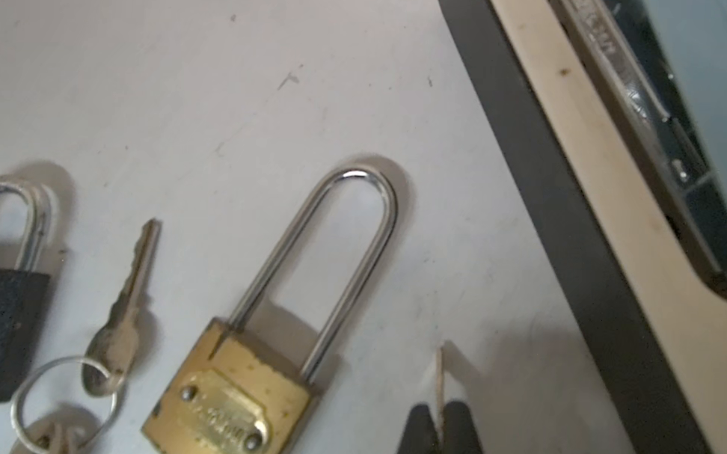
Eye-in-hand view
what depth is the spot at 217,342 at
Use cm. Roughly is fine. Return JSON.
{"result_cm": 13}
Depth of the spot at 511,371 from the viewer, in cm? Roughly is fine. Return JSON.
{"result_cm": 12}
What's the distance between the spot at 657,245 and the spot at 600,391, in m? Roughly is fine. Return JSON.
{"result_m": 0.05}
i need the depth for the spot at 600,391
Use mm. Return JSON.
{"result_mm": 116}
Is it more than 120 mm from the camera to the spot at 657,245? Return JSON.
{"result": false}
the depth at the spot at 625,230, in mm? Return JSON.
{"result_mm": 85}
